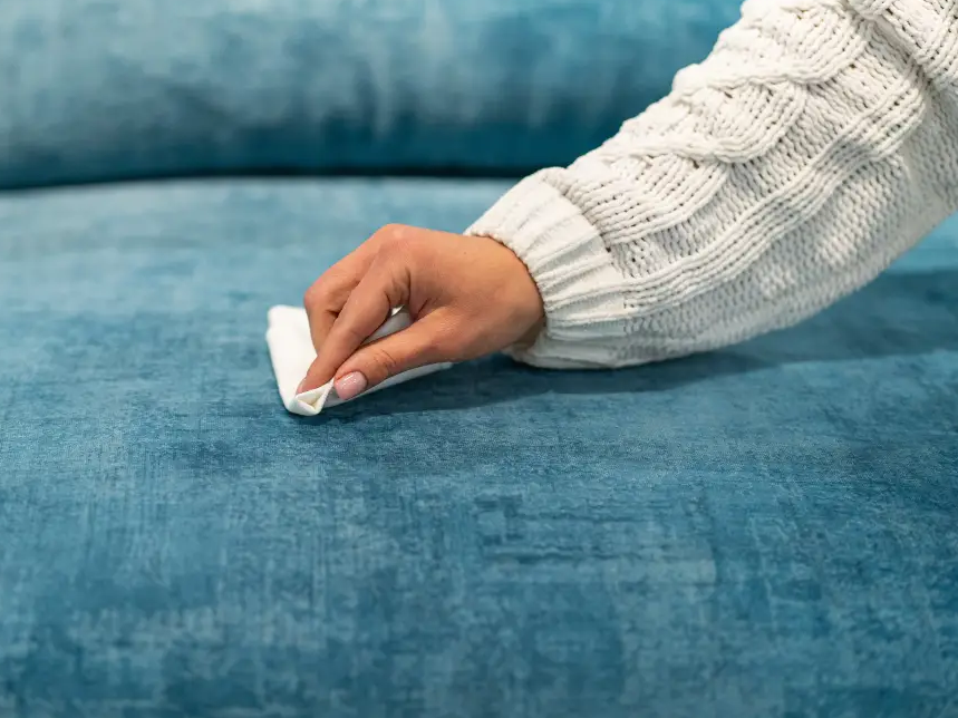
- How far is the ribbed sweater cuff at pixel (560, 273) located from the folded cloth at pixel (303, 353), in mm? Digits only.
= 132
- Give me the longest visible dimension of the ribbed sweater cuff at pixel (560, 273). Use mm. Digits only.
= 98
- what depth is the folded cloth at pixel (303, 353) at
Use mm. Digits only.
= 776
